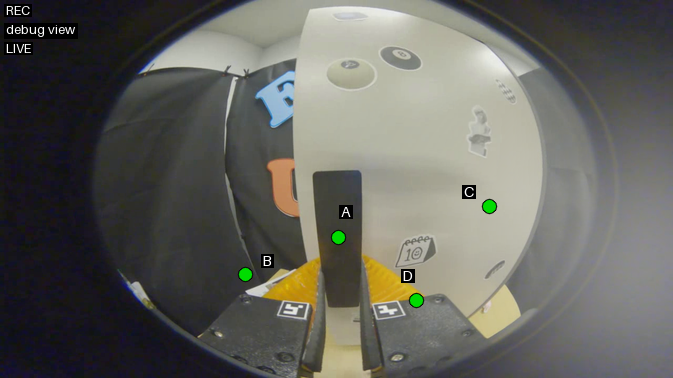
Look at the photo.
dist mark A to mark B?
about 108 centimeters
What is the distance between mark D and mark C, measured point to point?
about 15 centimeters
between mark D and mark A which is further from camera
mark A
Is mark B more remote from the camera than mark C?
yes
